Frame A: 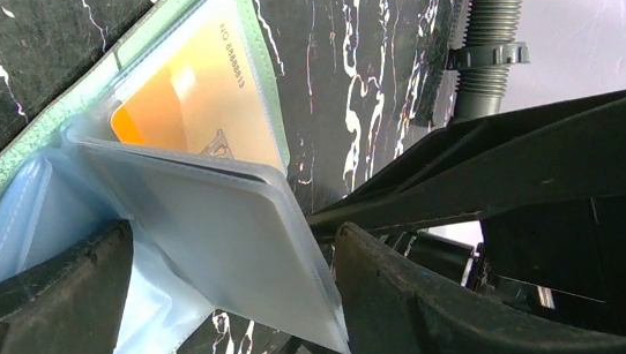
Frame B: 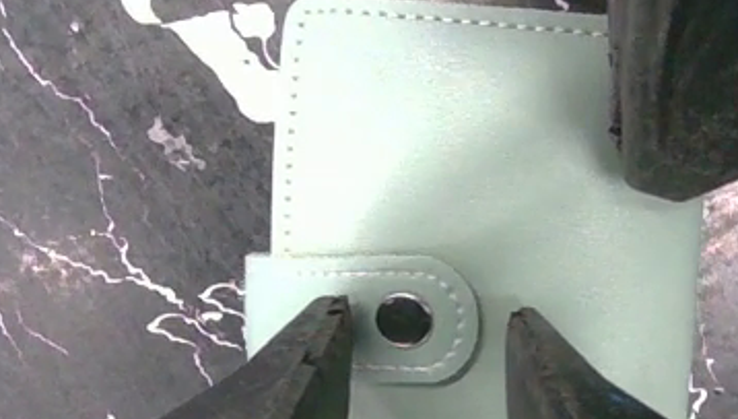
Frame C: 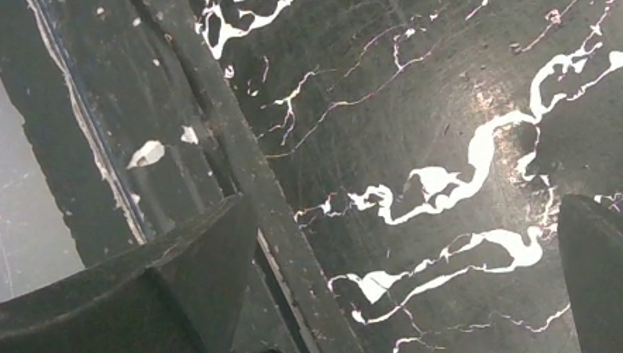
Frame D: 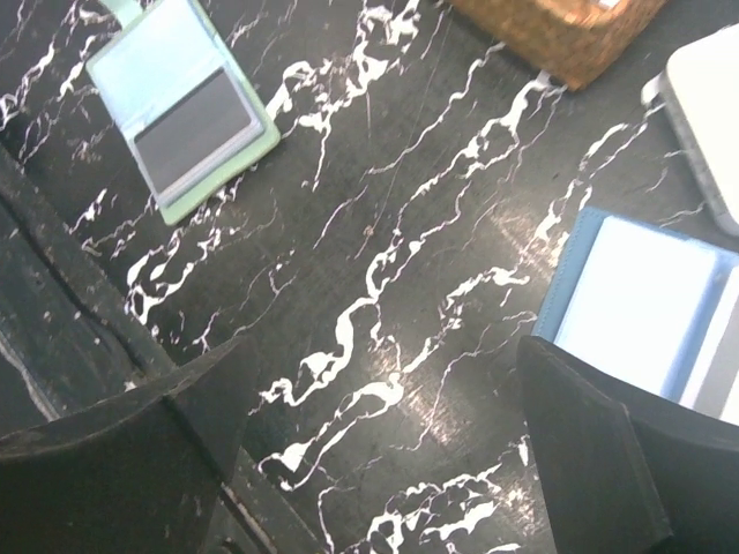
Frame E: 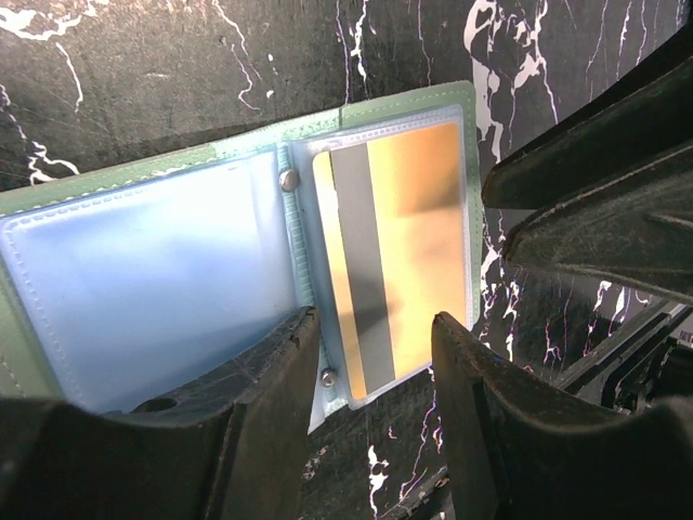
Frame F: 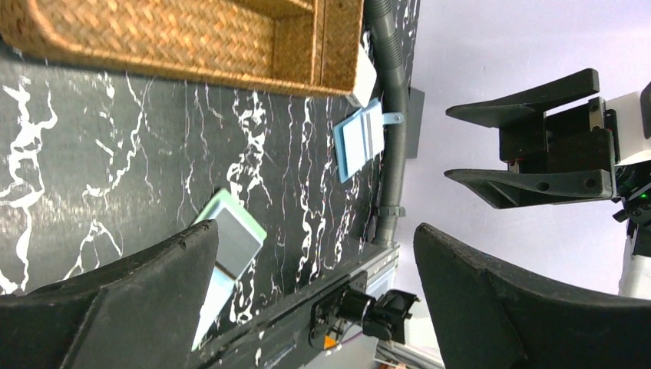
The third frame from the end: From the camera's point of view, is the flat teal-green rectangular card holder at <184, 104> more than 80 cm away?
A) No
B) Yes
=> A) No
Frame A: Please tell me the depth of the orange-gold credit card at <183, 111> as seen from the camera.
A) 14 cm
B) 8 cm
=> A) 14 cm
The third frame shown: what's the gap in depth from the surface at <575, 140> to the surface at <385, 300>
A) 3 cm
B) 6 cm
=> B) 6 cm
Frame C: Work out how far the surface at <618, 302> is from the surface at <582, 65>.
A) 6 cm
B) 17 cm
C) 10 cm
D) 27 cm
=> B) 17 cm
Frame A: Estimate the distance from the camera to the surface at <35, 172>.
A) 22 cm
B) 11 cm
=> B) 11 cm
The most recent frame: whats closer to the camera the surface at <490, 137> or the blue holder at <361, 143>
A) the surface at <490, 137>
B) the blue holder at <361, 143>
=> B) the blue holder at <361, 143>
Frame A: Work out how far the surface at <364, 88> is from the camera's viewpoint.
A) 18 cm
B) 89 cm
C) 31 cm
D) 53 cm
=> C) 31 cm
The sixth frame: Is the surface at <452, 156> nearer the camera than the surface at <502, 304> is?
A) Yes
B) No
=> B) No
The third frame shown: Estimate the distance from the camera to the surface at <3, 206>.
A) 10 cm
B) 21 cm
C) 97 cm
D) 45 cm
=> D) 45 cm
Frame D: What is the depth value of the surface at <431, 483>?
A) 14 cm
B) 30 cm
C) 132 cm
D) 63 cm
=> B) 30 cm
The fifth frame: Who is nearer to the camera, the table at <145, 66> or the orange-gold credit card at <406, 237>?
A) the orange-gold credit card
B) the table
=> B) the table
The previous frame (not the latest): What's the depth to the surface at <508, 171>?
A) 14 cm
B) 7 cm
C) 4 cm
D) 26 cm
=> A) 14 cm
